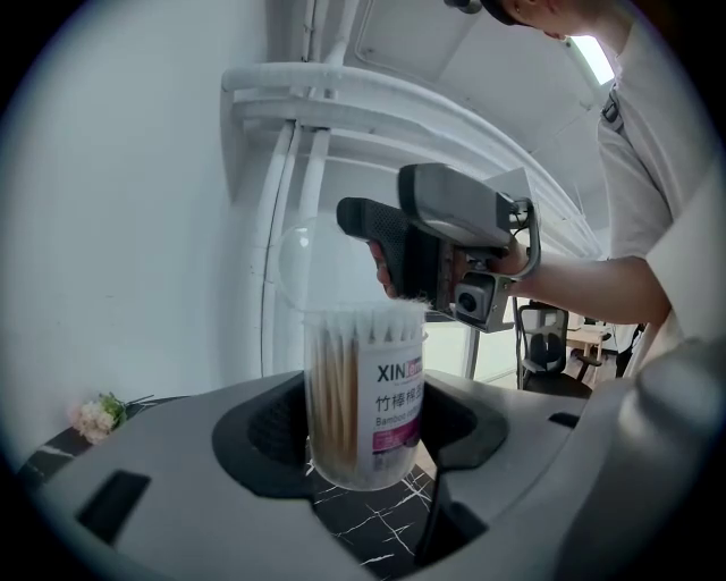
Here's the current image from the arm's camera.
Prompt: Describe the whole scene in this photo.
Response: A clear container of bamboo cotton swabs is held between the dark-padded jaws of a gripper, above a black surface with white veining. Behind it, a person in a light short-sleeved top holds a grey and black handheld device fitted with a camera. White walls and pipes, an office chair and a bunch of pale flowers are also visible.

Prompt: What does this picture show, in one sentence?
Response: It shows a fisheye view of a gripper holding a clear tub of cotton swabs while a person nearby holds another handheld device in a white room.

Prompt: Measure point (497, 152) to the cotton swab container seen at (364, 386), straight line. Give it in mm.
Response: 1665 millimeters

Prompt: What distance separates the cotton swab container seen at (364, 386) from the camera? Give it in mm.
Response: 57 millimeters

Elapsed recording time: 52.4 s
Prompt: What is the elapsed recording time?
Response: The elapsed recording time is 52.4 s.

